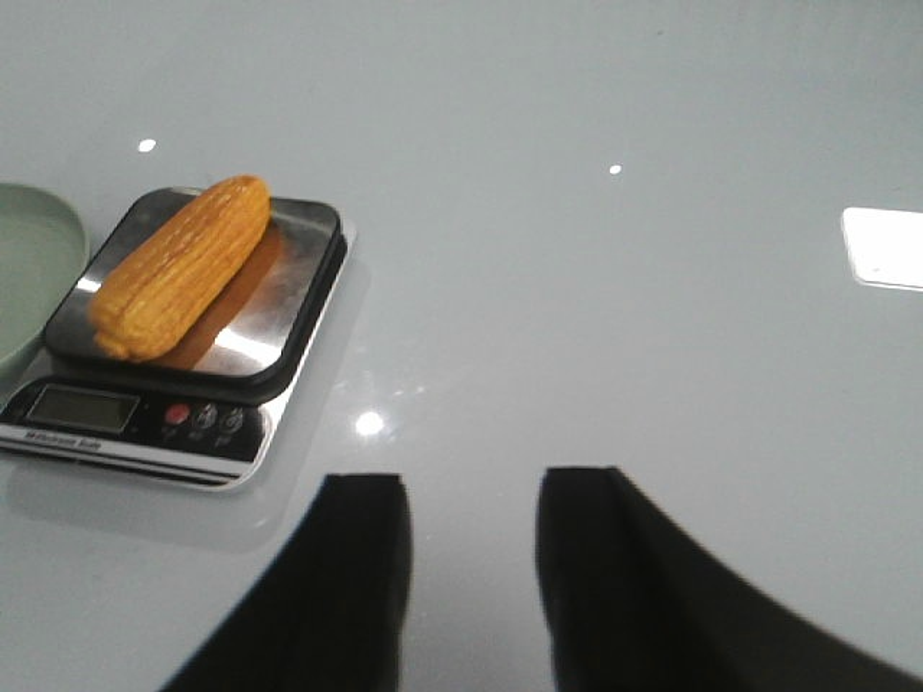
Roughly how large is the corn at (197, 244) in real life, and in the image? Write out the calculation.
Actual span ≈ 12.7 cm
Endpoints: (106, 352), (254, 177)
Span in pixels = √((254 − 106)² + (352 − 177)²) = 229 px
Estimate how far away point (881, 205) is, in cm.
47.9
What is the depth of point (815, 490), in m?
0.350
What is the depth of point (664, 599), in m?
0.082
